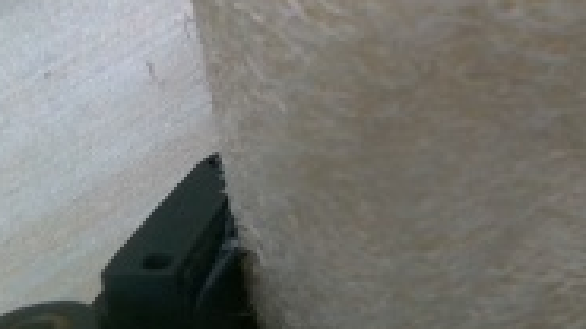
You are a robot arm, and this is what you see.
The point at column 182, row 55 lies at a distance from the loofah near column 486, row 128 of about 3.4 inches.
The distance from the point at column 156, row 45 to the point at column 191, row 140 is 0.7 inches.
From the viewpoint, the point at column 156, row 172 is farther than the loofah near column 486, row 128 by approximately 3.2 inches.
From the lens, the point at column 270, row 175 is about 2.6 inches away.
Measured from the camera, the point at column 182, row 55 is 5.2 inches away.
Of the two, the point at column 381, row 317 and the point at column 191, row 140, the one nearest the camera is the point at column 381, row 317.
